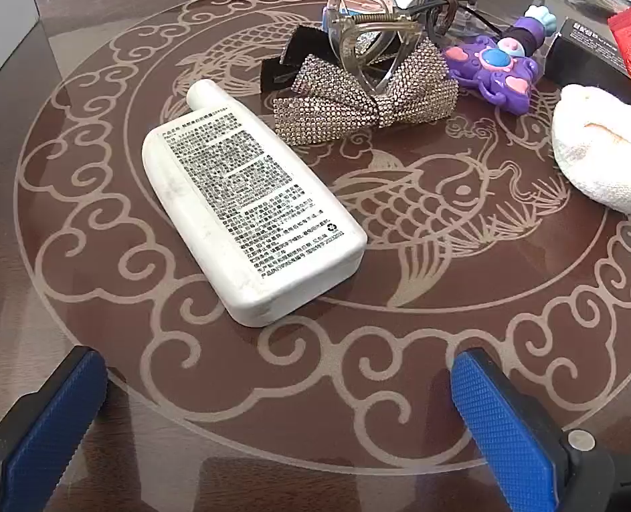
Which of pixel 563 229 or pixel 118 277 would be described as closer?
pixel 118 277

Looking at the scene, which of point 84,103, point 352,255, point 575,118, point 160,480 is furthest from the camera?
point 84,103

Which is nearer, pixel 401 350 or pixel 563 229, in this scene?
pixel 401 350

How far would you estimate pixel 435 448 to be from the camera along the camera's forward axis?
4.16 inches

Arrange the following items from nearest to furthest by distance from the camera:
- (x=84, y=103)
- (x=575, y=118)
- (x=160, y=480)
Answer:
(x=160, y=480)
(x=575, y=118)
(x=84, y=103)

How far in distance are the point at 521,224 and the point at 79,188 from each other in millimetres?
181

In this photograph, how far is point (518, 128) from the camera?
188mm

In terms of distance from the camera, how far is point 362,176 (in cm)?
15.9

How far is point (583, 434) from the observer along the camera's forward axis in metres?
0.07

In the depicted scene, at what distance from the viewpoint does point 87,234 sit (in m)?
0.14

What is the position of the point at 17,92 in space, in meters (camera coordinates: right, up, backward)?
(-0.176, 0.097, -0.184)

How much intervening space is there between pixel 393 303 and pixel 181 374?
0.226 ft

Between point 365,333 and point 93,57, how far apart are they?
22.3cm

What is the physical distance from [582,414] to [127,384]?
147 mm

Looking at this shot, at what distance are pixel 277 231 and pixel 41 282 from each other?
8.7 centimetres

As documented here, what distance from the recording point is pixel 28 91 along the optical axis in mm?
184

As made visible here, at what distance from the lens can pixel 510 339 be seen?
125mm

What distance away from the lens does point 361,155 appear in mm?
166

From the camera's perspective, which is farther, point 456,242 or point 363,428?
point 456,242

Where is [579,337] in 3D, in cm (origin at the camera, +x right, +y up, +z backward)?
(9.7, -3.1, -12.7)

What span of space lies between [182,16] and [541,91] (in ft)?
0.79

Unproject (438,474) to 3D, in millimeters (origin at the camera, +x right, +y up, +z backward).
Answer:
(36, -62, -101)

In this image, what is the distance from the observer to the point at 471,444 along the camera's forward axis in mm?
107
